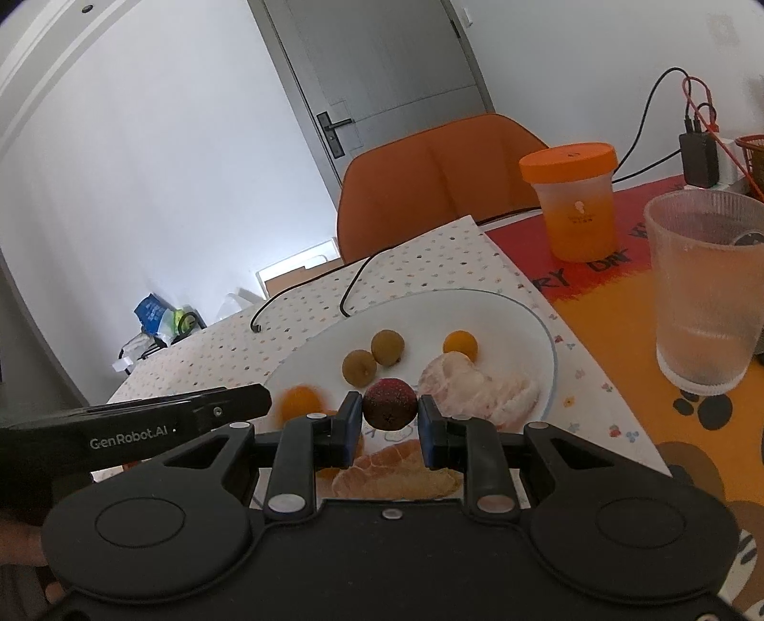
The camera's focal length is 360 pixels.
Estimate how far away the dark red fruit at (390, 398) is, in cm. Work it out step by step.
True size ~ 2.1 cm
Endpoints: (390, 378), (390, 431)
Apparent size = 431 - 378 = 53 px
Depth = focal length * true size / apparent size = 360 * 2.1 / 53 = 14.3 cm
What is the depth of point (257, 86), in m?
1.356
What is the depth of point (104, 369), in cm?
202.1
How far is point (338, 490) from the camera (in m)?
0.170
